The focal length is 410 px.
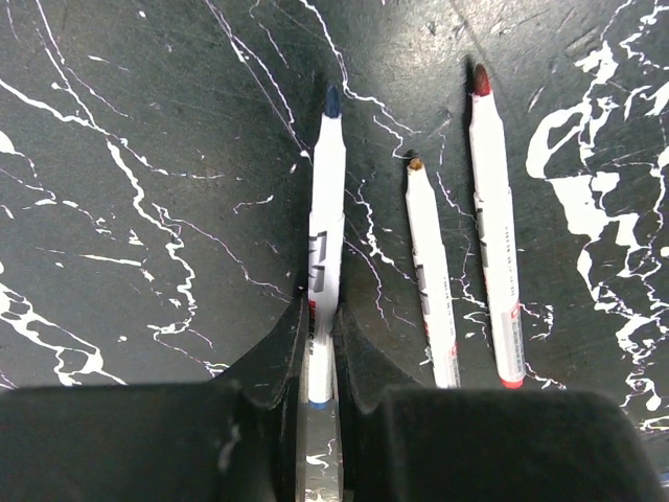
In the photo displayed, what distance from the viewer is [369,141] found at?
0.360 feet

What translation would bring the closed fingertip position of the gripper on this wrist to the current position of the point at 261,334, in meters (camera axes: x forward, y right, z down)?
(0.010, -0.023, 0.012)

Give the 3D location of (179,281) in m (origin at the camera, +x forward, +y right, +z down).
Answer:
(0.140, -0.051, 0.010)

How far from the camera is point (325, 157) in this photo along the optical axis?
0.104m

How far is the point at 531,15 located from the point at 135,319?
15.4cm

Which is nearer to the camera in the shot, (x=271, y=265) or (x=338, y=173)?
(x=338, y=173)

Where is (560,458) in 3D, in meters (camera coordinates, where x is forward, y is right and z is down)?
(0.030, 0.017, 0.015)

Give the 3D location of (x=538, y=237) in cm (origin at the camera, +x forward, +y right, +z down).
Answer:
(13.3, 6.9, -0.5)

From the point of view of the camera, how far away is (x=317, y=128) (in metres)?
0.107

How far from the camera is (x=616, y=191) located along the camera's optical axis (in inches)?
4.80

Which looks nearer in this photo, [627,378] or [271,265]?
[271,265]

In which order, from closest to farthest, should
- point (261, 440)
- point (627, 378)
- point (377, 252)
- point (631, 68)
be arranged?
point (261, 440), point (631, 68), point (377, 252), point (627, 378)

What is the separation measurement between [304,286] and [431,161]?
60mm

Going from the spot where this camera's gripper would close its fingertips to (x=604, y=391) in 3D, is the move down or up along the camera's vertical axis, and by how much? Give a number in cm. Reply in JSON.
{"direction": "down", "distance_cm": 4.7}

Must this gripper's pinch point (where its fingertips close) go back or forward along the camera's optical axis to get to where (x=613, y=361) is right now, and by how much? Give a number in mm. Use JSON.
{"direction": "forward", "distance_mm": 29}

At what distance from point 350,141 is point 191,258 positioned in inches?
2.54

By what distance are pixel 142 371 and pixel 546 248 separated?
6.45 inches

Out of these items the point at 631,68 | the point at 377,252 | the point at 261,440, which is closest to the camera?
the point at 261,440

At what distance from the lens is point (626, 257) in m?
0.139

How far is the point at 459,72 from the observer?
9.9 cm

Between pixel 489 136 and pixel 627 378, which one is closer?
pixel 489 136

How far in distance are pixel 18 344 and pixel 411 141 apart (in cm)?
16.6

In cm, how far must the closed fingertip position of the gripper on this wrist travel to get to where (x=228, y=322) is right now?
3.6

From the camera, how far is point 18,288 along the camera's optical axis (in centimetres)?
14.0

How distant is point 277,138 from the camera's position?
0.356 feet

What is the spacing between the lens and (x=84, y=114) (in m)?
0.103

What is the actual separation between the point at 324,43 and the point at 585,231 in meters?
0.101
